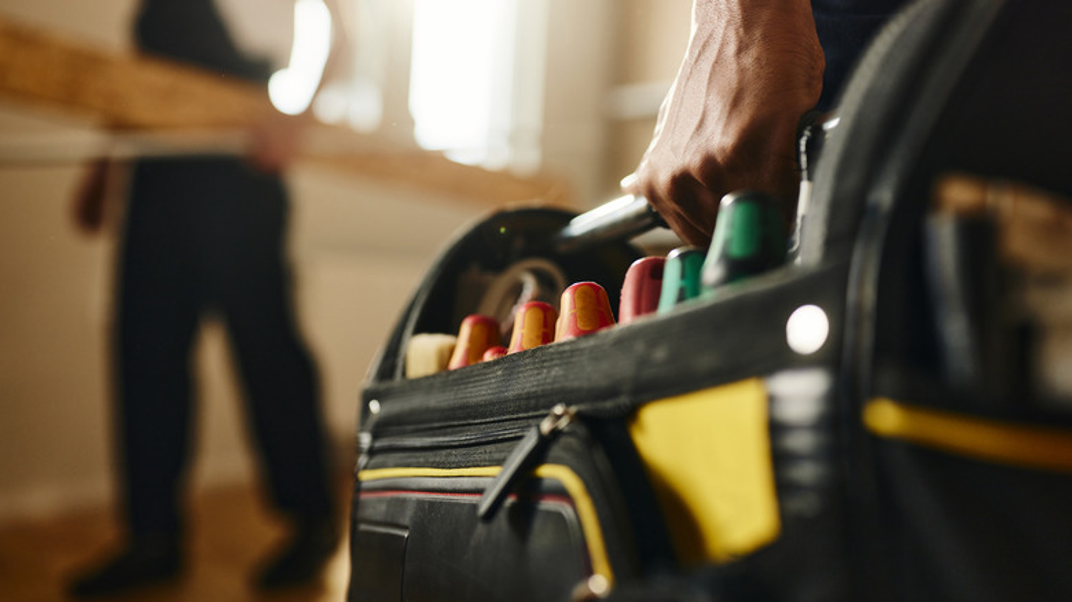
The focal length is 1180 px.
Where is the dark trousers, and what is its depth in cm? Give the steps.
Location: (162, 318)
Edge pixels: (179, 529), (195, 161)
Size in the image = sqrt((195 - 179)^2 + (529 - 161)^2) = 368 px
Physical size: about 85.4 cm
Distance = focal length * physical size / size in the image = 1180 * 85.4 / 368 = 273.8 cm
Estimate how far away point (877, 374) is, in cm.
114.9
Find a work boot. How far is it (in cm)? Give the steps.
Location: (132, 568)
Edge pixels: (68, 591), (180, 549)
Size in the image = sqrt((180 - 68)^2 + (591 - 549)^2) = 120 px
Physical size: about 27.5 cm
Distance = focal length * physical size / size in the image = 1180 * 27.5 / 120 = 270.4 cm
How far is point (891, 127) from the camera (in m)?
1.18
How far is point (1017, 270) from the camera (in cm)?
115.2
